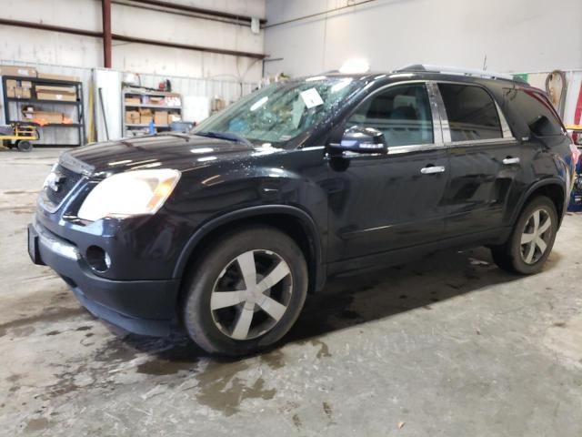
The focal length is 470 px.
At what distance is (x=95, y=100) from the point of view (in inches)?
518

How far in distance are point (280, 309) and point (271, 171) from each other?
704 millimetres

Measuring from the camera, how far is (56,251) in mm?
2133

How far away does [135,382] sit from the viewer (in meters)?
2.10

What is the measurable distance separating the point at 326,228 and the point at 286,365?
71 centimetres

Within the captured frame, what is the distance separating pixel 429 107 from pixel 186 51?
13.2 meters

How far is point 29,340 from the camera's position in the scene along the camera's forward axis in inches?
95.7

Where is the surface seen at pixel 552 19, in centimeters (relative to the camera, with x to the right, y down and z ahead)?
(468, -355, 834)

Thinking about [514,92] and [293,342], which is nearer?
[293,342]

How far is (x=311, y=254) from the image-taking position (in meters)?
2.44

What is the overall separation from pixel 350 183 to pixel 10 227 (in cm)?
374

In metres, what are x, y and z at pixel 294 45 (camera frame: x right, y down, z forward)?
(0.10, -5.40, 14.61)

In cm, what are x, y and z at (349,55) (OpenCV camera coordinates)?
(159, -439, 1261)

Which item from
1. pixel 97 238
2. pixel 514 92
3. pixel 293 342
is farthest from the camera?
pixel 514 92

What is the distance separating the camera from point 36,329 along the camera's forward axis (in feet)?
8.38

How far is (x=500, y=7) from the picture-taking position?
9.13m

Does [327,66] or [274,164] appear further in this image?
[327,66]

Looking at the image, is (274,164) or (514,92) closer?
(274,164)

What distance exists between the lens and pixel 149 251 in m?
1.94

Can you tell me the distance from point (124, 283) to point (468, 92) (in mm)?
2456

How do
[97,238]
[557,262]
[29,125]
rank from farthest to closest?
1. [29,125]
2. [557,262]
3. [97,238]

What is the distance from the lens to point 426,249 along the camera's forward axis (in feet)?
9.61

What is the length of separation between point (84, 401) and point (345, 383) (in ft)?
3.70
